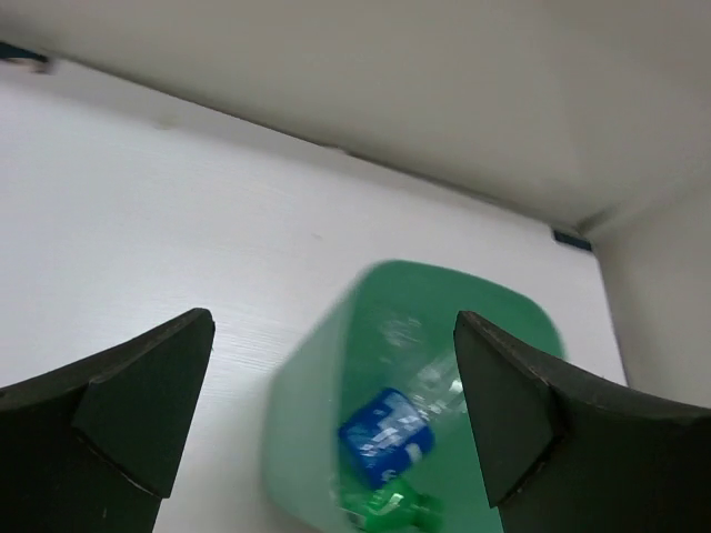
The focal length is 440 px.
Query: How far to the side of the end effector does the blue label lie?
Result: right 3.7cm
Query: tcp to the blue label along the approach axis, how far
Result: 4.1cm
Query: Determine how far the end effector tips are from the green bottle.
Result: 30.3cm
